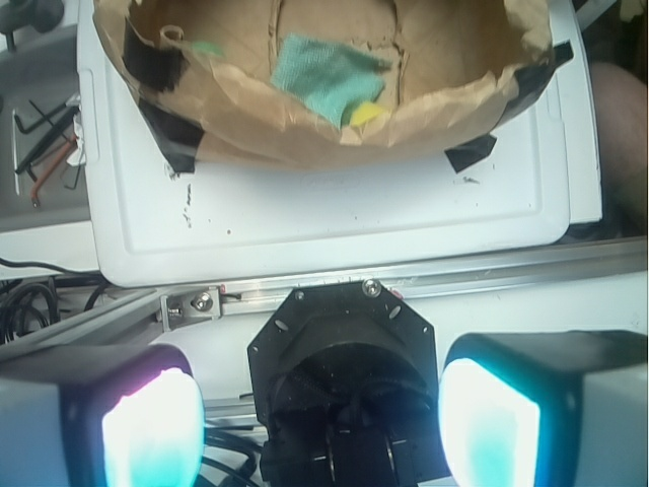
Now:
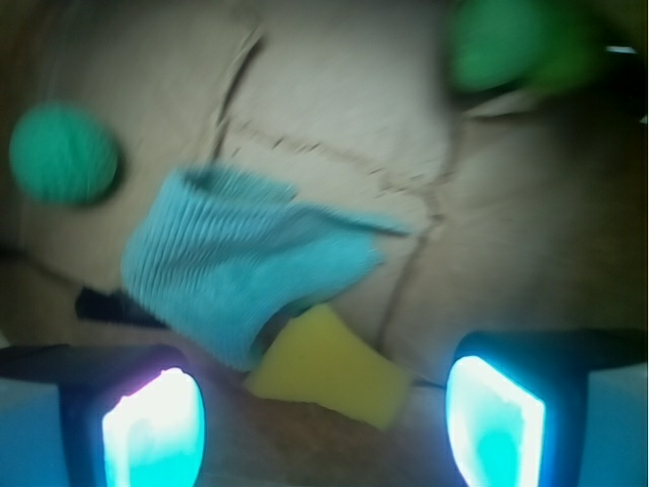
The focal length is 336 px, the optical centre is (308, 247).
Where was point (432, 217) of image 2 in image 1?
[400, 54]
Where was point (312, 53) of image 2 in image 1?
out of view
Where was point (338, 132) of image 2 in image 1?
[338, 31]
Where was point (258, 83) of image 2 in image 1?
[290, 23]
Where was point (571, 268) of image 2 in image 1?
[477, 50]
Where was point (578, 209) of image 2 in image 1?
[468, 21]
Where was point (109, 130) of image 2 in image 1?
hidden
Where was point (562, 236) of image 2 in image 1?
[466, 37]
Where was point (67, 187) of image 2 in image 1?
hidden
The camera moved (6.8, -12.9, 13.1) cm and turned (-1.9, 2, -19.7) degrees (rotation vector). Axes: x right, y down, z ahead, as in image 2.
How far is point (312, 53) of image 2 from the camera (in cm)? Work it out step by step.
Same point in image 1: out of view, so can't triangulate
Depth by eye ≈ 15.0 cm
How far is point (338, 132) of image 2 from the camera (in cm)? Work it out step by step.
Same point in image 1: (338, 31)
Lens distortion: too large to triangulate
Depth by eye ≈ 15.2 cm
